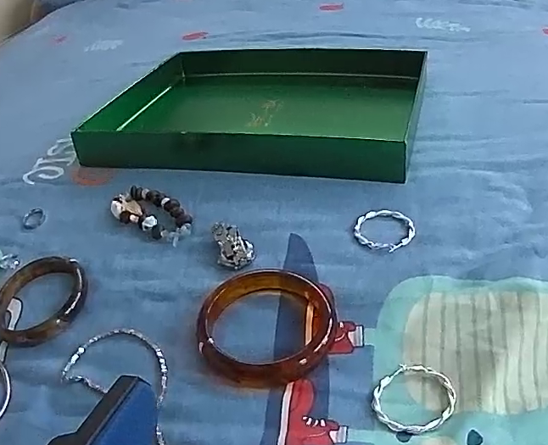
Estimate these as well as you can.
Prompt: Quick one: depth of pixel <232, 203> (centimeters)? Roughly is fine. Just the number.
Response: 38

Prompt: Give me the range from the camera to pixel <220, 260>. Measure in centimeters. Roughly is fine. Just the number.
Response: 33

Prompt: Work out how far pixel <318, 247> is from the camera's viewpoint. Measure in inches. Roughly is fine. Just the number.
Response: 13

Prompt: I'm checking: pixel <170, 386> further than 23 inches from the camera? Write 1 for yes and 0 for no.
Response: 0

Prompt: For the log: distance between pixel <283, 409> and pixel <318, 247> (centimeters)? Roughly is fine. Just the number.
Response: 12

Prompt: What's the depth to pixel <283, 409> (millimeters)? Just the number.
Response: 242

